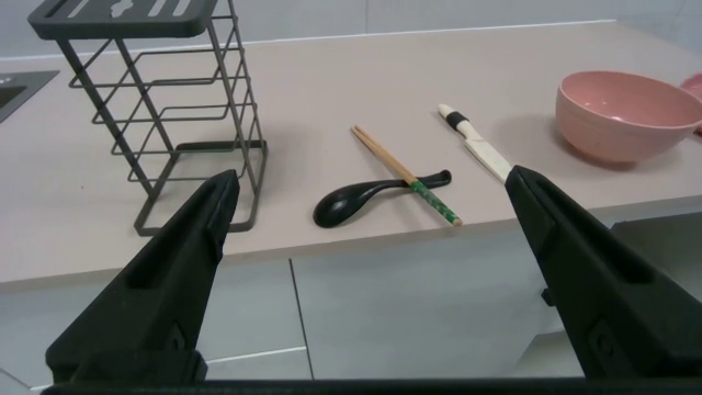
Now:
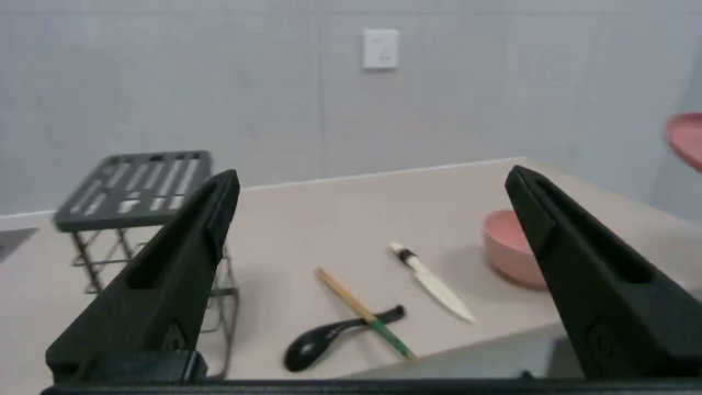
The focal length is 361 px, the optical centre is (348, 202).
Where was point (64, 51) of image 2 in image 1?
out of view
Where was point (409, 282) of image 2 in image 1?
[458, 148]
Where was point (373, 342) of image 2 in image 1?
[412, 206]
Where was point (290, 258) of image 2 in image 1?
[324, 114]
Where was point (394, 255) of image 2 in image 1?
[441, 118]
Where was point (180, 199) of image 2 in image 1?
[185, 5]
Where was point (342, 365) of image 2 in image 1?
[377, 226]
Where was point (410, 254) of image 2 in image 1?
[462, 118]
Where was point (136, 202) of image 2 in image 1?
[129, 5]
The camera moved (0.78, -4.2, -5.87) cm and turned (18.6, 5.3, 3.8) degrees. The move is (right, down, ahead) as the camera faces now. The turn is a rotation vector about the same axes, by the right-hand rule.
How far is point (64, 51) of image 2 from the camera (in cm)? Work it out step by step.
Same point in image 1: out of view, so can't triangulate
Estimated depth: about 68.3 cm
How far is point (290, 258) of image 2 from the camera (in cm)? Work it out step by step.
Same point in image 1: (324, 114)
Lens distortion: small
Without the rotation = (324, 114) rotated by (-18.6, -5.3, -3.8) degrees = (289, 236)
Shift in y = 236 - 258 = -22 px
Pixels from centre = 236 - 202 = 34 px
Depth = (focal length * move down - pixels from centre * move ahead) / shift = (361 * (-4.2) - 34 * (-5.87)) / (-22) = (-1516.2 - (-199.58)) / (-22) = -1316.62 / (-22) = 59.8 cm
